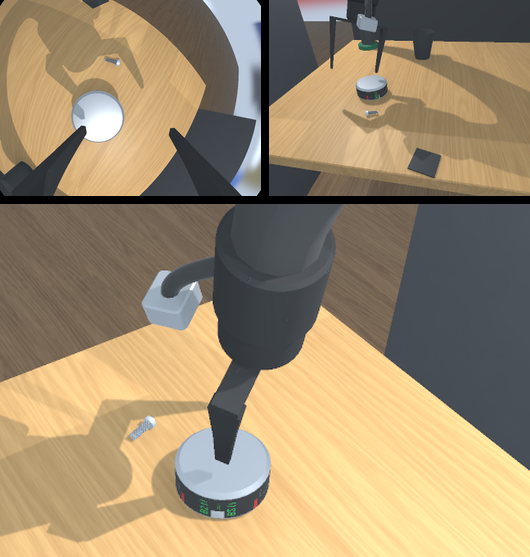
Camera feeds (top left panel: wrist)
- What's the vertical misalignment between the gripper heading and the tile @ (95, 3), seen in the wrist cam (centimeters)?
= up by 24.8
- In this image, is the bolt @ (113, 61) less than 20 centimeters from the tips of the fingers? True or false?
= true
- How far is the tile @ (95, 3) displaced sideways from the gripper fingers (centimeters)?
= left by 7.7
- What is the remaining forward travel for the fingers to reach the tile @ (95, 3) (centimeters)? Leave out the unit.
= 8.6
